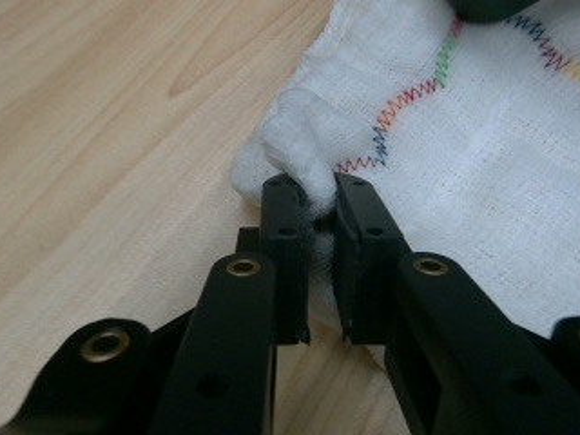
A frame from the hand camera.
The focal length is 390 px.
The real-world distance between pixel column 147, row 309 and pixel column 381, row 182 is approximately 7.3 centimetres.
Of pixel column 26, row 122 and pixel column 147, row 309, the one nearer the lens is pixel column 147, row 309.
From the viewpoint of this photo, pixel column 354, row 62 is 11.2 centimetres away.
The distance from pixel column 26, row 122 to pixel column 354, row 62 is 10.9 centimetres.
